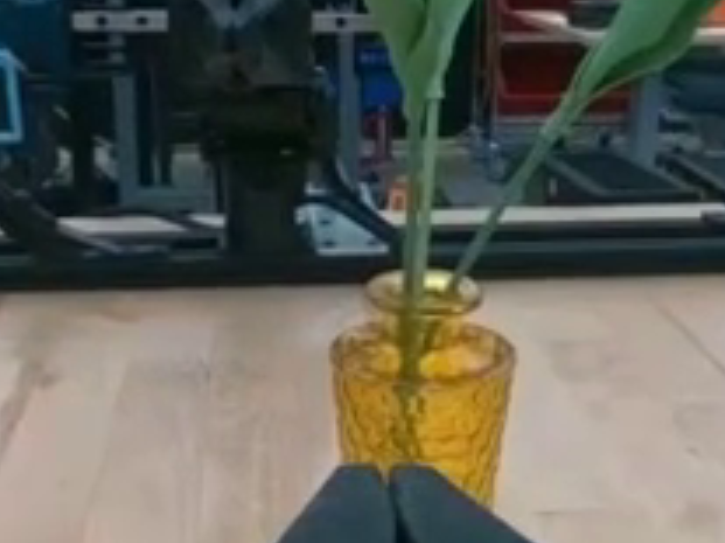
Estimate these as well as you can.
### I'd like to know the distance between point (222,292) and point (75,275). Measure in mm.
99 millimetres.

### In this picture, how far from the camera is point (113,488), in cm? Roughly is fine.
49 centimetres.

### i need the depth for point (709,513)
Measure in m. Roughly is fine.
0.48 metres.

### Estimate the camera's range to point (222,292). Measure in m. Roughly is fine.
0.74 metres.

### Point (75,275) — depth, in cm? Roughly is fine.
74 centimetres.

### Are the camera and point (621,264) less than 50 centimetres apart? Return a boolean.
False

